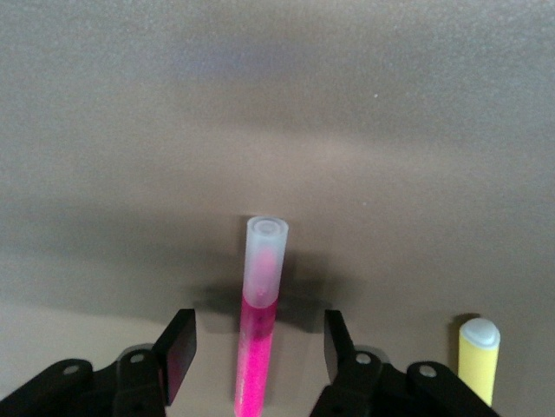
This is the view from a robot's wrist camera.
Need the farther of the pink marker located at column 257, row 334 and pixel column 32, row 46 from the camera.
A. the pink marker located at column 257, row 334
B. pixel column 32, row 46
A
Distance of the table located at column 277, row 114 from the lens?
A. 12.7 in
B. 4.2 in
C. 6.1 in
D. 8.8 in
B
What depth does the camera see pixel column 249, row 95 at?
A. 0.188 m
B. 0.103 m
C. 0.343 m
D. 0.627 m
B
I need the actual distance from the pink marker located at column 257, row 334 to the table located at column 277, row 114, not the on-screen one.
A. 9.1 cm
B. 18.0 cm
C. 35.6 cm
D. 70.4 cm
A
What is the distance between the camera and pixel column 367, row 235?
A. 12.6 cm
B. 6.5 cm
A
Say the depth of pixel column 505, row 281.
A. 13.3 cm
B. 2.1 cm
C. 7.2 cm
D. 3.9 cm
A
